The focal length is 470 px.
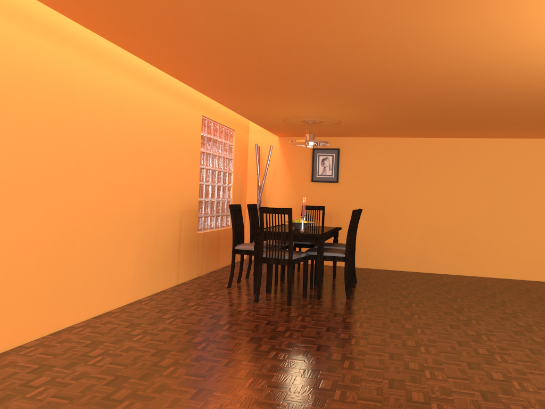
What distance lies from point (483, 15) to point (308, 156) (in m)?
4.34

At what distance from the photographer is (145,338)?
285 cm

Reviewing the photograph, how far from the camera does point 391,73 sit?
10.0ft

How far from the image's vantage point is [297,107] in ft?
14.2

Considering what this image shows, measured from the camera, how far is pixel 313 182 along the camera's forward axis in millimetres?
6365

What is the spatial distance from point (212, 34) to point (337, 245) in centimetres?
292

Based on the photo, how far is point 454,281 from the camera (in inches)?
214

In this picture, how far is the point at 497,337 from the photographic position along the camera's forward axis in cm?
319

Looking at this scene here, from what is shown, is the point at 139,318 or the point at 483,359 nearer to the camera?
the point at 483,359

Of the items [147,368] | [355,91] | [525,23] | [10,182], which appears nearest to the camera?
[525,23]

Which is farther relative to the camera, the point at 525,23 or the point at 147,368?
the point at 147,368

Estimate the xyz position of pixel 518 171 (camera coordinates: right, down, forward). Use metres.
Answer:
(2.99, -0.40, 5.74)

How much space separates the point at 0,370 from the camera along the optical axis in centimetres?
227

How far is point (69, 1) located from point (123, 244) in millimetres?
1961

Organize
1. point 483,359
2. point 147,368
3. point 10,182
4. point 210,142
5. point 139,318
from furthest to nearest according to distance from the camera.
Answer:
point 210,142 > point 139,318 > point 483,359 > point 10,182 > point 147,368

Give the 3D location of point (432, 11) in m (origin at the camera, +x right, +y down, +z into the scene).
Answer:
(0.69, -0.83, 2.04)

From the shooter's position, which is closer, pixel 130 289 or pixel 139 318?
pixel 139 318

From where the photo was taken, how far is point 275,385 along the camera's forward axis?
2.23 m

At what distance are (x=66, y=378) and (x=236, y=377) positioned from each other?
79cm

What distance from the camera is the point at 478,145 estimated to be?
585cm

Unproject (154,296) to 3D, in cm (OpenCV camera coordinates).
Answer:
(-101, 78, 402)

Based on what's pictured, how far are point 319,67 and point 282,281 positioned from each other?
260 cm

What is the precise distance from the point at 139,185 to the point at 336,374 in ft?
7.32
